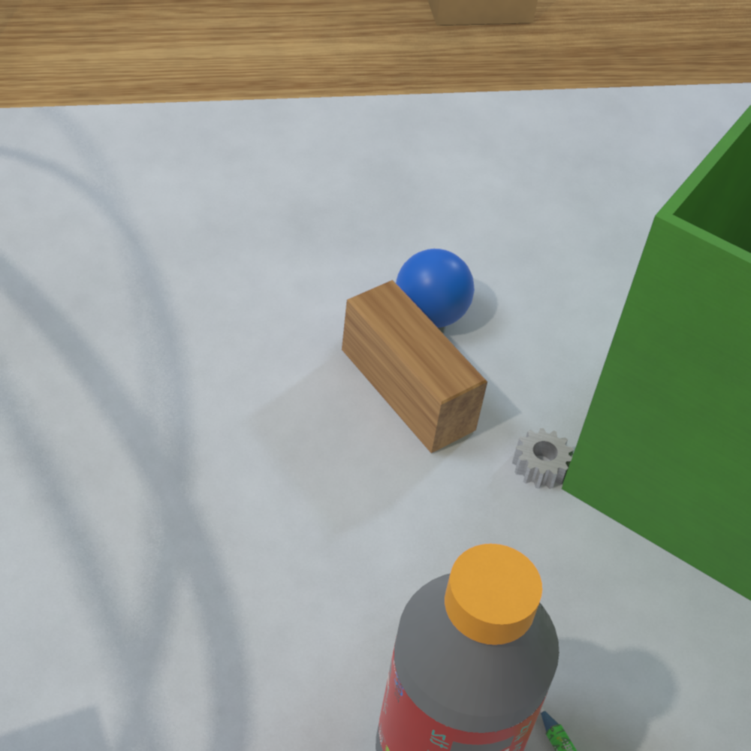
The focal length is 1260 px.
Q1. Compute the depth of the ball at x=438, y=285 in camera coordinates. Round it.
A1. About 62 cm.

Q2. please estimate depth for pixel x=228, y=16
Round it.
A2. About 190 cm.

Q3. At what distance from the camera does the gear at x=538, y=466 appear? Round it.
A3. About 58 cm.

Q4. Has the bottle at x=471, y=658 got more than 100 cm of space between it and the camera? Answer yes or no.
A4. No.

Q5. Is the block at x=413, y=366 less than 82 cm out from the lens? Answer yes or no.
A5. Yes.

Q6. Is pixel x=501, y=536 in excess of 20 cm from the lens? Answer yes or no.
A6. Yes.

